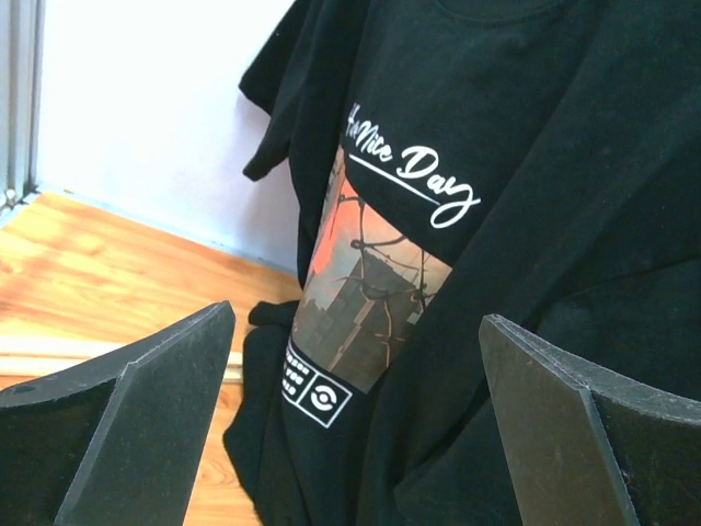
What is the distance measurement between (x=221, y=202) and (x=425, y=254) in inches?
16.92

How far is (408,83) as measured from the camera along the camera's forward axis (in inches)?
10.68

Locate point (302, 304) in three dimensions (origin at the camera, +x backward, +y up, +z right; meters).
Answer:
(-0.341, -0.030, -0.043)

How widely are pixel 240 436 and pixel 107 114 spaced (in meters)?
0.43

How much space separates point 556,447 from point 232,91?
544 millimetres

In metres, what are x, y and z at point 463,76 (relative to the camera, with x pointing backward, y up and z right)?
(-0.240, 0.108, 0.060)

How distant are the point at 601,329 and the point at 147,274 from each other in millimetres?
508

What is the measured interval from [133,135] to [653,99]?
0.57 m

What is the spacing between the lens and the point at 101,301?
0.47m

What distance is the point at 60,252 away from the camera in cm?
49.6

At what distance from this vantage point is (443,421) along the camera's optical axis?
24.1 centimetres

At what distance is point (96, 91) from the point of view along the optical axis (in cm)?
51.7

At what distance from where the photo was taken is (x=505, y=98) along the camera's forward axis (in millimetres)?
227

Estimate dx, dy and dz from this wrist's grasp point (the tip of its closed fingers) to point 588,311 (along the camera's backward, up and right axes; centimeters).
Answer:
(-4.3, -0.2, 10.6)

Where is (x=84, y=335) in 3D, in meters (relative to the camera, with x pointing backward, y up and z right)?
(-0.432, -0.070, -0.278)

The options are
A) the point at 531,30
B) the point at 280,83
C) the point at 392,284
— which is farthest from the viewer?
the point at 280,83

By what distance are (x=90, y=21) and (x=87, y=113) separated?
10.9 centimetres

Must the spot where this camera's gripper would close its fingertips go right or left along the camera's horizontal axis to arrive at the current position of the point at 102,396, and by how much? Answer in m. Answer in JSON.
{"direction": "left", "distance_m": 0.044}

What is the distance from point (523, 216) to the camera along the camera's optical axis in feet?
0.68

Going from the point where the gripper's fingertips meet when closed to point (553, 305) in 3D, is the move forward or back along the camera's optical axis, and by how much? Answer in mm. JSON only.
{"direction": "forward", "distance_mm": 53}

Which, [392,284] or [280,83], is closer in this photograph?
[392,284]

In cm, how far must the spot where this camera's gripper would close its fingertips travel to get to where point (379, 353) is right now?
16.8

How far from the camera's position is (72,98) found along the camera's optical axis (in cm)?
52.0

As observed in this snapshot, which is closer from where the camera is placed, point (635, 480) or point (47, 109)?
point (635, 480)

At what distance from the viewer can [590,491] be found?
0.08 m

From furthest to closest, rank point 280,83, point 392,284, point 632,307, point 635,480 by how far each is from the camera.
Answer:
point 280,83
point 392,284
point 632,307
point 635,480

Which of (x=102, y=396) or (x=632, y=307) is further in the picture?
(x=632, y=307)
